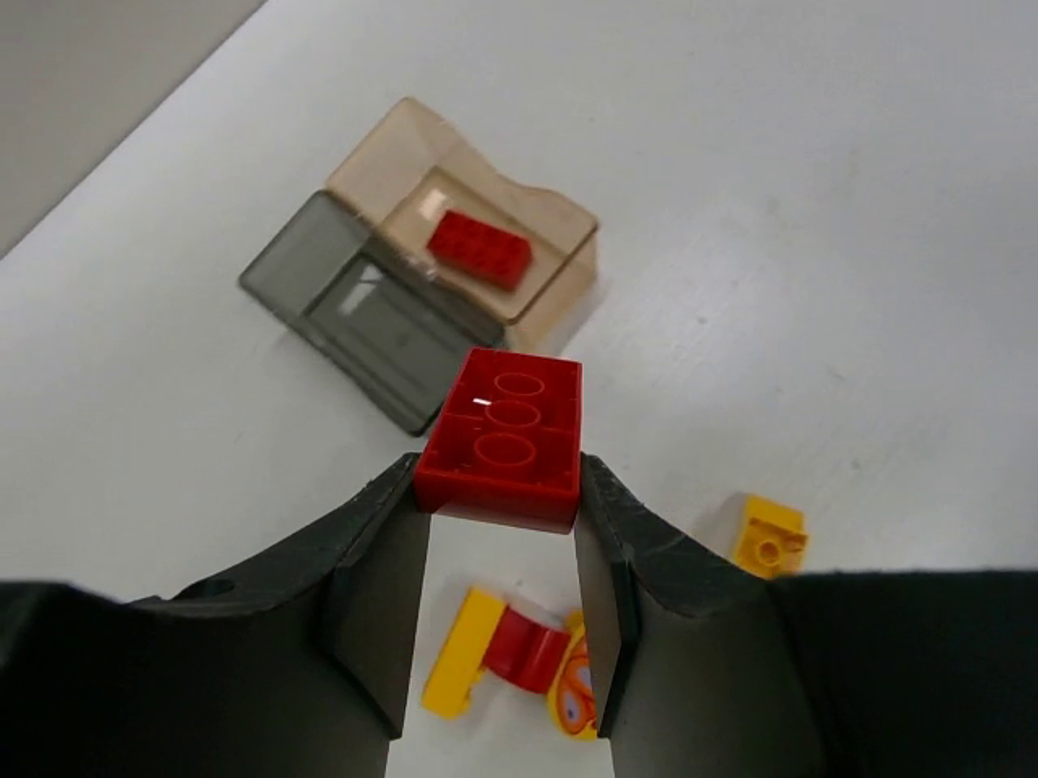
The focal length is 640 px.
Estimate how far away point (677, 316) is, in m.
0.40
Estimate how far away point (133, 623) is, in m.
0.04
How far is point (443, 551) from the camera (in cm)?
38.9
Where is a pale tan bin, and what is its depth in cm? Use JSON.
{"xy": [390, 138], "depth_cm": 40.7}
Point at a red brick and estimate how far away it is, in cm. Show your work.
Pixel: (505, 435)
Endpoints: (433, 426), (579, 448)
Span in pixels = √((579 − 433)² + (448 − 426)²) = 148 px
True span ≈ 3.2 cm
Distance from the camera = focal length × true span / span in pixels = 640 × 3.2 / 148 = 13.8 cm
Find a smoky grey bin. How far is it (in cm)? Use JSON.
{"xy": [325, 292], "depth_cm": 44.7}
